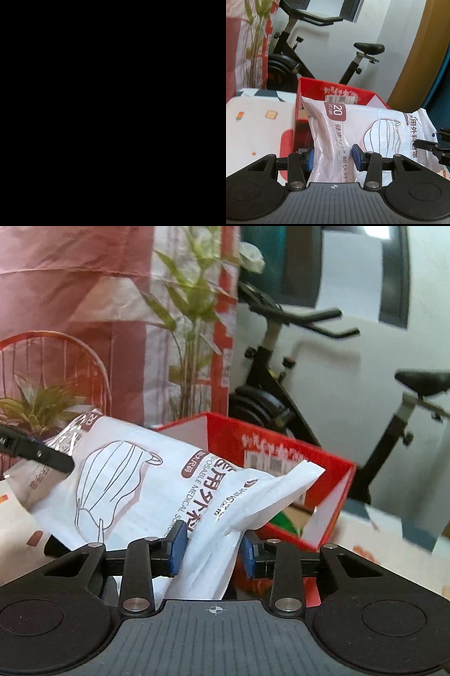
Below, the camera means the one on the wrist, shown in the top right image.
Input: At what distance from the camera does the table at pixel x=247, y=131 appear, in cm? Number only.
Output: 31
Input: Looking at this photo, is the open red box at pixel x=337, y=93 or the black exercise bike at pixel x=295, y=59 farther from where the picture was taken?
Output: black exercise bike
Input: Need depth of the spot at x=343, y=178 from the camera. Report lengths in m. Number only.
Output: 0.13
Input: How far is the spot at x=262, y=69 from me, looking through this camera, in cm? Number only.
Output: 67
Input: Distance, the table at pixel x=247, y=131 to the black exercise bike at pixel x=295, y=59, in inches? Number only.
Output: 28
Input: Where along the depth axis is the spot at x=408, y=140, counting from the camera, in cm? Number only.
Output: 21
